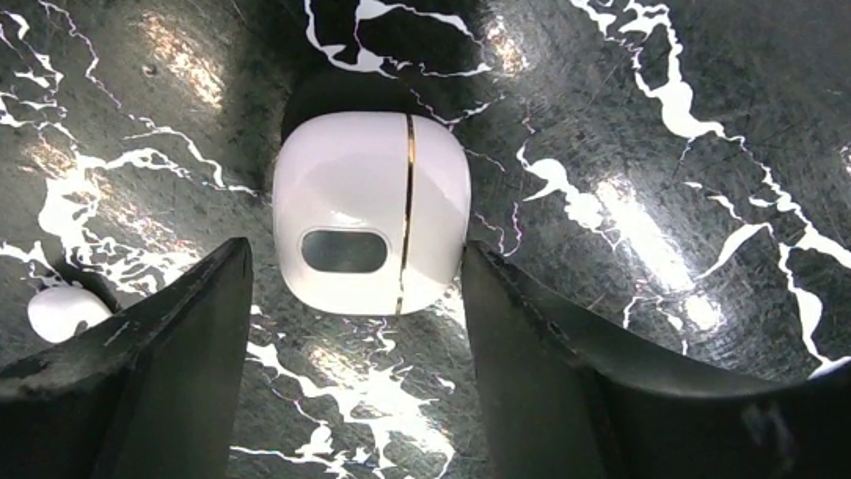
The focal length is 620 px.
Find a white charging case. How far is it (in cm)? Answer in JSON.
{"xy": [372, 187], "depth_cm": 12.3}
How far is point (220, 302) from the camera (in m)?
0.12
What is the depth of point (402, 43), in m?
0.14
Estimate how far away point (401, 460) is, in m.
0.23
